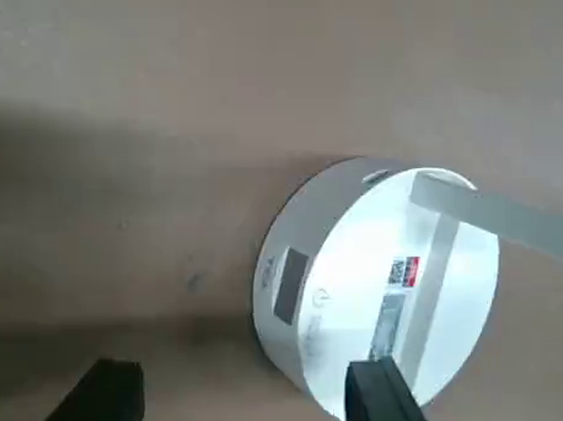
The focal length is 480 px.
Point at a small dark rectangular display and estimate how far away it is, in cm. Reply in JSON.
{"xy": [294, 266], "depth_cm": 18.3}
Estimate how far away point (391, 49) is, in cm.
21.7
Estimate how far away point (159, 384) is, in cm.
19.3
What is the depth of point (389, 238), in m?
0.191
